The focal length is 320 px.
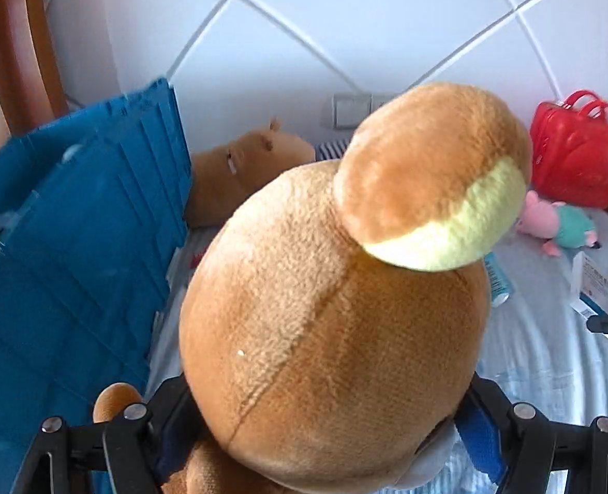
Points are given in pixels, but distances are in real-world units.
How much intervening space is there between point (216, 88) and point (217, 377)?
68.8 cm

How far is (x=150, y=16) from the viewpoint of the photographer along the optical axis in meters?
0.481

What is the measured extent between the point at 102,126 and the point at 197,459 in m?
0.354

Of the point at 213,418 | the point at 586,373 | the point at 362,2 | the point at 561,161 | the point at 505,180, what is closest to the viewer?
the point at 505,180

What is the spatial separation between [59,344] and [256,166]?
416mm

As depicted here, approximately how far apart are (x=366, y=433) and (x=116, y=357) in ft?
0.989

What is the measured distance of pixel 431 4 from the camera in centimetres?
47.7

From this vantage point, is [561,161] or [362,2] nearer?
[362,2]

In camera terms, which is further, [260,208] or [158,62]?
[158,62]

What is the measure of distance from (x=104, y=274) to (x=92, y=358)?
8.2 cm

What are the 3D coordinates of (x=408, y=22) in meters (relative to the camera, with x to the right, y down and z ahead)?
(0.206, -0.471, 0.513)

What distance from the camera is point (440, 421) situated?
75mm

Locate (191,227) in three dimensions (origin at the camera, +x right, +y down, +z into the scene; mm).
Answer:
(-224, -40, 602)

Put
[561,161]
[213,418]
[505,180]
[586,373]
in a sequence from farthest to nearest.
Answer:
1. [561,161]
2. [586,373]
3. [213,418]
4. [505,180]

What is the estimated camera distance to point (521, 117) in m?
0.632

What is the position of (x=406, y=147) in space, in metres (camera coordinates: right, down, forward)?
(0.021, -0.021, 0.060)

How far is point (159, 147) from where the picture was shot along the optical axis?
395mm

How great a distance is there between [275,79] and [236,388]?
0.672 metres

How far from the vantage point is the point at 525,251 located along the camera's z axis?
20.36 inches

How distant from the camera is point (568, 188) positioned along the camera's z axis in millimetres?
576

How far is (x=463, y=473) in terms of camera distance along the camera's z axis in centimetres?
27.4

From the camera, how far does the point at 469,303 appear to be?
6.9 cm
